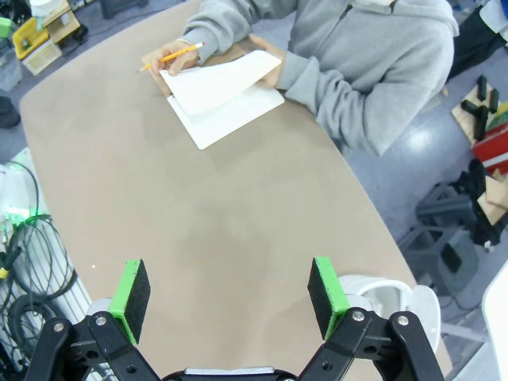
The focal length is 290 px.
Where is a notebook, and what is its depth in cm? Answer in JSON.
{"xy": [217, 98], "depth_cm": 48.6}
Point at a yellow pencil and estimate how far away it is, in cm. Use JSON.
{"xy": [170, 57], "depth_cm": 49.5}
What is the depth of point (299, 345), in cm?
51.0
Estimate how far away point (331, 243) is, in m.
0.551
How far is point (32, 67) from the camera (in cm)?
132.4
